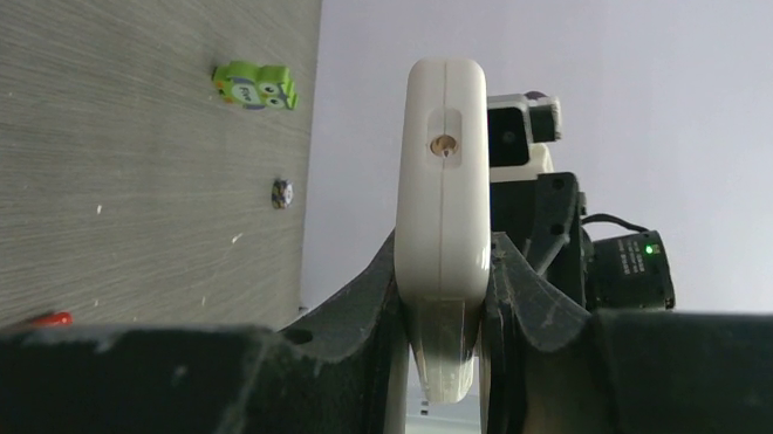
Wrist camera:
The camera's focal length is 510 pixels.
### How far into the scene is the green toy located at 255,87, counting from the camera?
47.8cm

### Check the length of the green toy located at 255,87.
7.2cm

